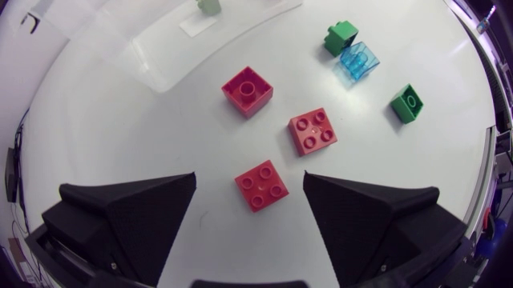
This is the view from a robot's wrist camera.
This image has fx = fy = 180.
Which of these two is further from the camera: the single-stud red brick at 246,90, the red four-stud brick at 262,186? the single-stud red brick
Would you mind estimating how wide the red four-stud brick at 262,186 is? ~3.2 centimeters
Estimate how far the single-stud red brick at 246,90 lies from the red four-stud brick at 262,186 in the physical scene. ~8.1 centimeters
